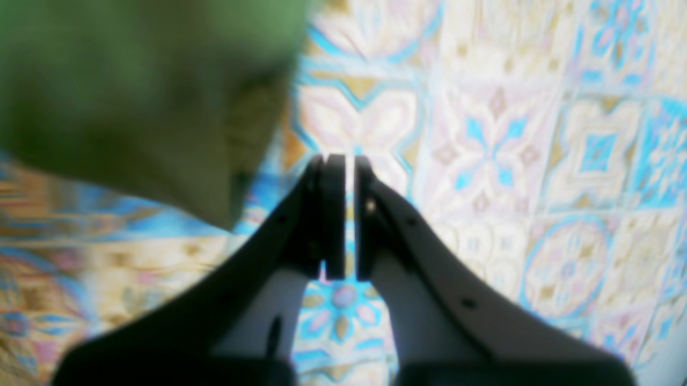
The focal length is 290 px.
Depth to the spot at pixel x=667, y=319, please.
The z-distance from the camera to the spot at pixel x=667, y=319 is 28.5 centimetres.
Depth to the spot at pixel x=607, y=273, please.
The z-distance from the camera to the spot at pixel x=607, y=273 is 24.3 centimetres.
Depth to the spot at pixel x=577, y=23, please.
The z-distance from the camera to the spot at pixel x=577, y=23 is 18.1 centimetres.
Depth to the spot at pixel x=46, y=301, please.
The z-distance from the camera to the spot at pixel x=46, y=301 is 14.2 centimetres.
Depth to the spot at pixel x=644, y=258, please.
The z-distance from the camera to the spot at pixel x=644, y=258 is 25.2 centimetres.
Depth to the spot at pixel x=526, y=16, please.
The z-distance from the camera to the spot at pixel x=526, y=16 is 17.2 centimetres.
